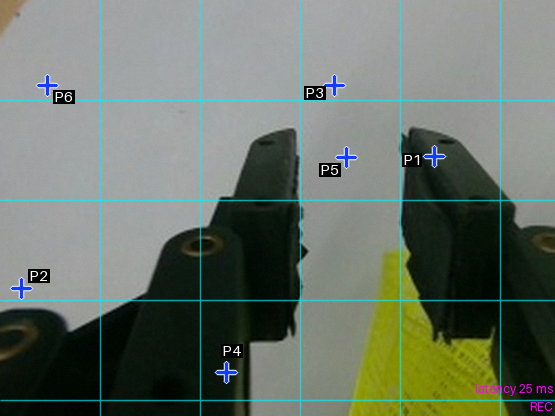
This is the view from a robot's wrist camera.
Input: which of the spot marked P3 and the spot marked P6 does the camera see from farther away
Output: the spot marked P6
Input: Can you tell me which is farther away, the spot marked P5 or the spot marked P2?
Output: the spot marked P2
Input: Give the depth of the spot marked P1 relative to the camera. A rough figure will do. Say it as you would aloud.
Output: nine centimetres
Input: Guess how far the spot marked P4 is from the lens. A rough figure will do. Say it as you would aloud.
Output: six centimetres
